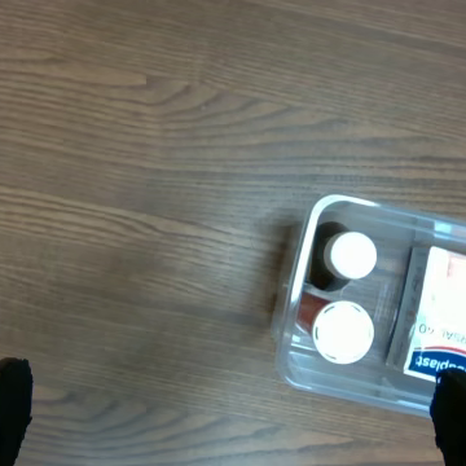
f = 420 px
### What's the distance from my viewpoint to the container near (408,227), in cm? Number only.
31.5

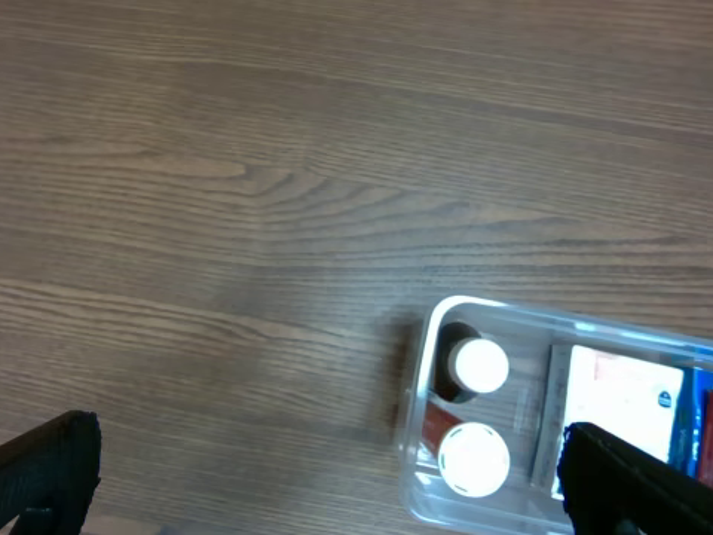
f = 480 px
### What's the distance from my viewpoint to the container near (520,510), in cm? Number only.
34.4

